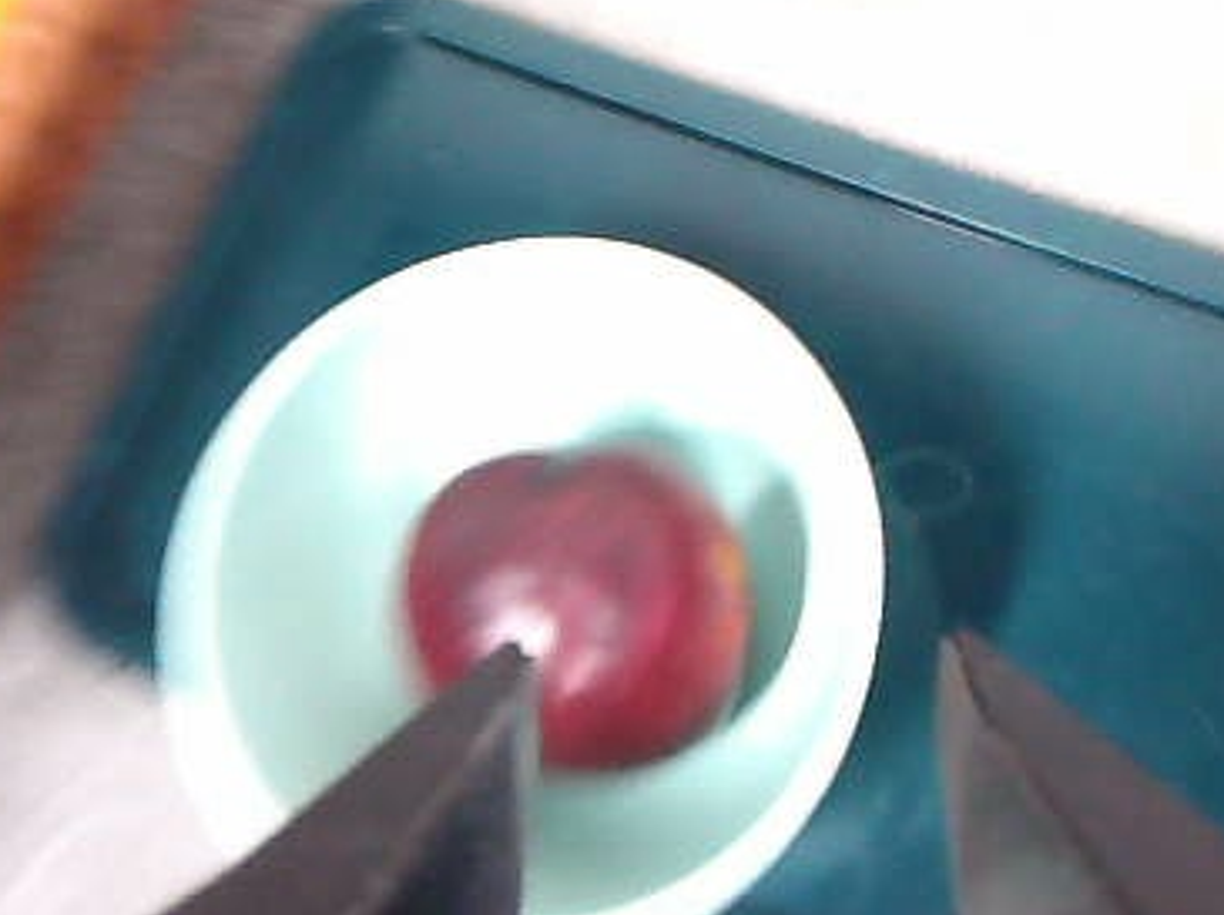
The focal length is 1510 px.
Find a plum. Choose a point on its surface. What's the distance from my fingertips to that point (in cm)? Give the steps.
Where the fingertips would meet: at (743, 690), depth: about 12.3 cm
Plum: at (588, 558), depth: about 24.7 cm
Forward = object depth - fingertip depth = 24.7 - 12.3 = 12.4 cm
Right of the fingertips: about -2.4 cm
Down from the fingertips: about 0.8 cm
Straight-line distance = sqrt(forward^2 + right^2 + down^2) = sqrt(12.4^2 + (-2.4)^2 + 0.8^2) = 12.7 cm
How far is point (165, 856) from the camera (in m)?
0.31
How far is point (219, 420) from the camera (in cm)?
33.0
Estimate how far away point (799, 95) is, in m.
0.33
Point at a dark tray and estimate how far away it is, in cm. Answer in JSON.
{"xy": [1192, 474], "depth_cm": 28.8}
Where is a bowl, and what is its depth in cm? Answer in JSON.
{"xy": [544, 340], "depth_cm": 28.7}
